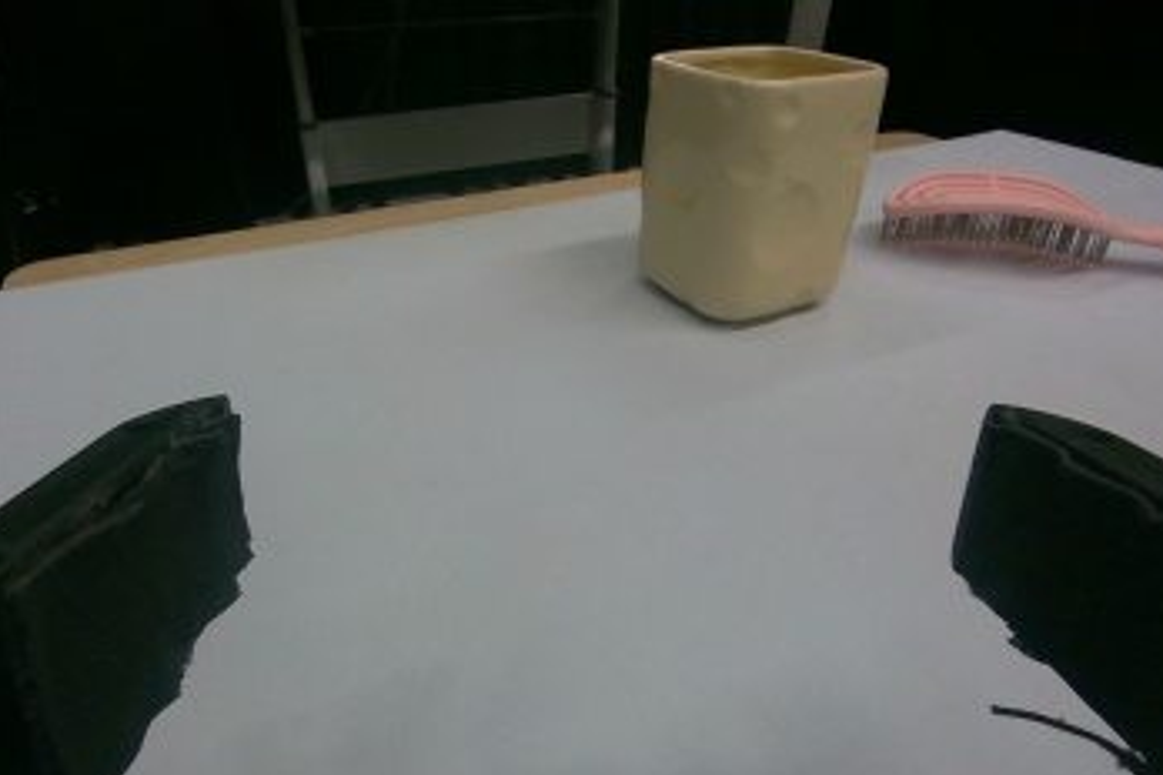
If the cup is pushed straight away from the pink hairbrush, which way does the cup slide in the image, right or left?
left
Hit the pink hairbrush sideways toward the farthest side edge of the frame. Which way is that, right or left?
left
